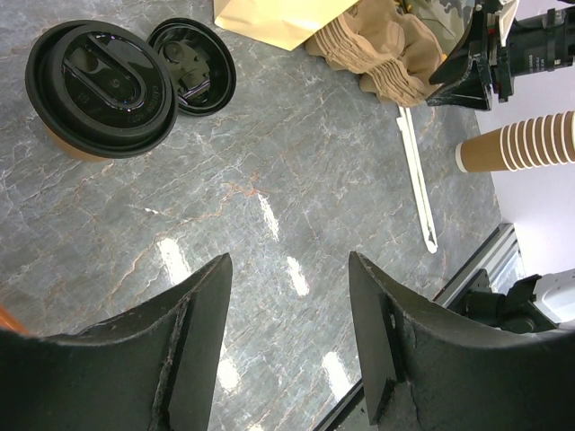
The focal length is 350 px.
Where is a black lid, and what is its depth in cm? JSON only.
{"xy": [99, 85], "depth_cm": 21.6}
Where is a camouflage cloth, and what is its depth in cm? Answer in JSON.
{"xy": [446, 17], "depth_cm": 64.8}
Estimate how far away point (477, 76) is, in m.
0.401
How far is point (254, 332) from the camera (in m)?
0.388
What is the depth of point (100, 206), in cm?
30.3
